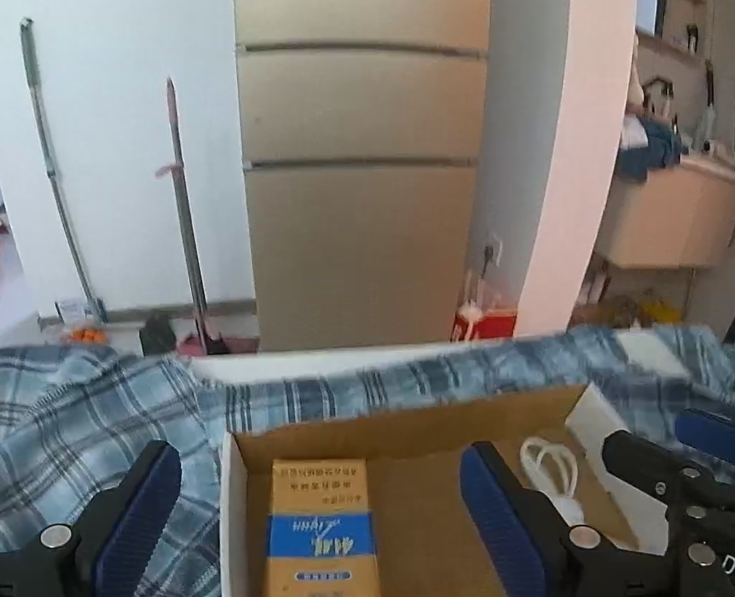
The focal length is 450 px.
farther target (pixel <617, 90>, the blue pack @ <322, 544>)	Pixel <617, 90>
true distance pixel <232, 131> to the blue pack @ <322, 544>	133.8 centimeters
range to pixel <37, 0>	86.2 centimeters
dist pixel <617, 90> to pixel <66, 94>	165.0 centimeters
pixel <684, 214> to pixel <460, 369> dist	143.6 centimeters
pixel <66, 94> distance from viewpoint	107.1 centimeters
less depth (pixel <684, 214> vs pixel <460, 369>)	Pixel <460, 369>
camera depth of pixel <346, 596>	17.2 centimeters
